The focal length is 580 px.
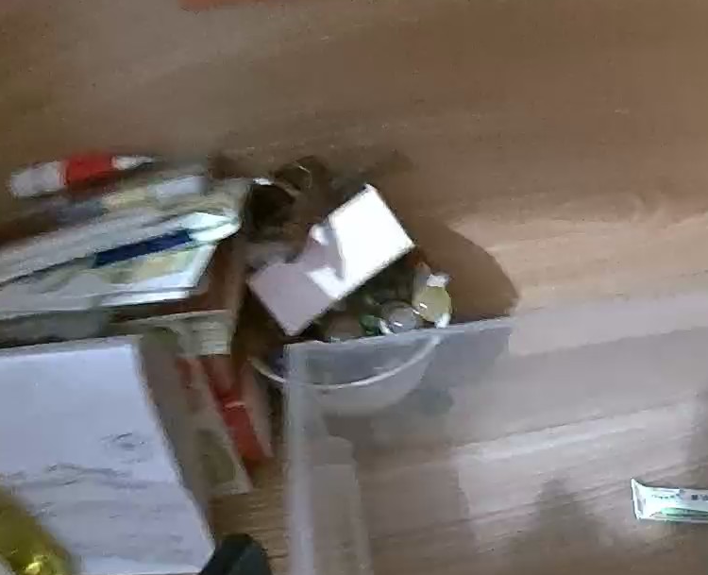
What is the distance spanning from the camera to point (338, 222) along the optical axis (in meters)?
0.262

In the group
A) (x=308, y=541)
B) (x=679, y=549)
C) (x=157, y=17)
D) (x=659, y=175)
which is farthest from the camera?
(x=659, y=175)

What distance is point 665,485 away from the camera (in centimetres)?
24.0

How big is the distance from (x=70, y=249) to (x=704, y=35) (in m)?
0.355

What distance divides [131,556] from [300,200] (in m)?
0.182

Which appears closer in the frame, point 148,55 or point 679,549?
point 679,549

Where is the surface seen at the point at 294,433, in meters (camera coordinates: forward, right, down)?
(0.206, -0.023, 0.052)

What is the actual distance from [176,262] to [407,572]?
0.526 feet

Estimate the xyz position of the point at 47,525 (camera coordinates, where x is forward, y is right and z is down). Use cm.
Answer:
(23.3, -15.3, 10.2)

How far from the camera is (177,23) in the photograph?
0.267 meters

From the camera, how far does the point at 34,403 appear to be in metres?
0.188

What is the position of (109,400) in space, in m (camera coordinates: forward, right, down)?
(0.188, -0.087, 0.035)

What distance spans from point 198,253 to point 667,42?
0.282m

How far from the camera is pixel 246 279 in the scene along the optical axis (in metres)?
0.268

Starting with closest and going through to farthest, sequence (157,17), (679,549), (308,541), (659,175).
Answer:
(308,541) → (679,549) → (157,17) → (659,175)

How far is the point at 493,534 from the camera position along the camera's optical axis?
9.38 inches

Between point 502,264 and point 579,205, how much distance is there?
6.2 cm

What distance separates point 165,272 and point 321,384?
89 mm

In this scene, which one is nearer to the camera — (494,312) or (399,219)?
(399,219)

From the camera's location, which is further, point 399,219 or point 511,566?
point 399,219

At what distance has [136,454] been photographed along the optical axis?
7.97 inches

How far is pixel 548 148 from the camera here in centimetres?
32.3

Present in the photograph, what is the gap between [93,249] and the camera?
8.70 inches
